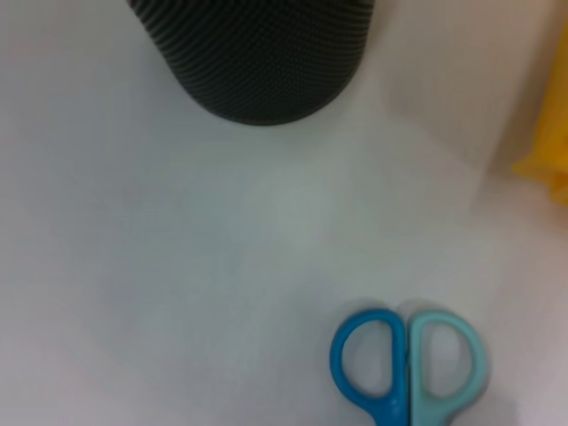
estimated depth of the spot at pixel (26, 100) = 8.3 inches
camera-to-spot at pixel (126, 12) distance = 8.4 inches
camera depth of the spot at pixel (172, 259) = 7.9 inches
